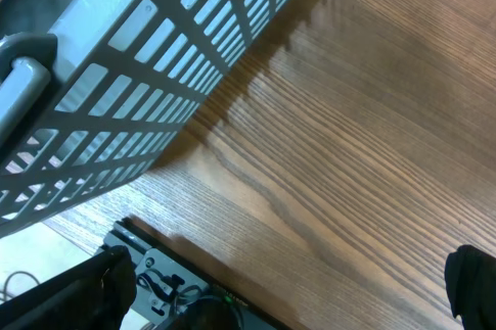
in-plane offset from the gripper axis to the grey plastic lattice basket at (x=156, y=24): 3 inches left, 2 inches up.
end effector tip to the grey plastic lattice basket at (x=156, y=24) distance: 5 inches.
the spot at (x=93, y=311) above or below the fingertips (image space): Below.
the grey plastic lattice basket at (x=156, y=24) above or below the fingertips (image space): Above.
